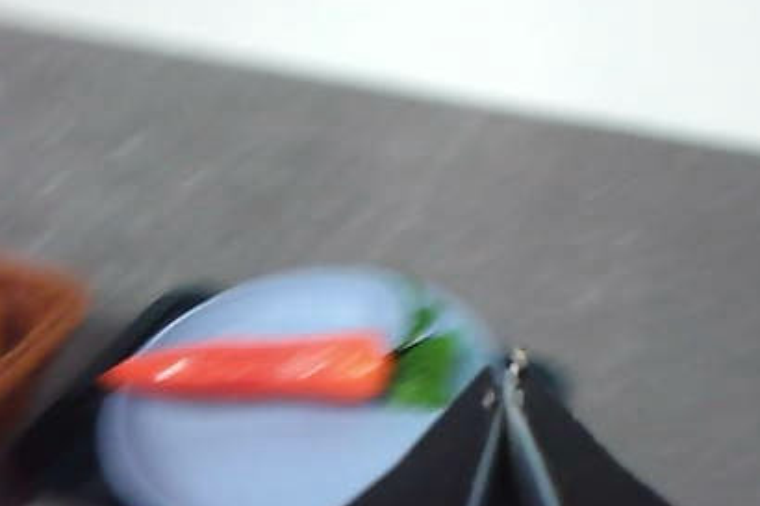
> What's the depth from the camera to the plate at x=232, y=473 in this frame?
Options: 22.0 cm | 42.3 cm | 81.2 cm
42.3 cm
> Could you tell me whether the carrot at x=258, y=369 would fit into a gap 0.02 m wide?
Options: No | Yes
No
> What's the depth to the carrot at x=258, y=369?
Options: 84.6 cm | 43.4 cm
43.4 cm
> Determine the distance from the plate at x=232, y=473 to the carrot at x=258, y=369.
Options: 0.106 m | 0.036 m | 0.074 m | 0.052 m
0.052 m
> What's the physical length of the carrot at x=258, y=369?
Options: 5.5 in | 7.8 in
5.5 in
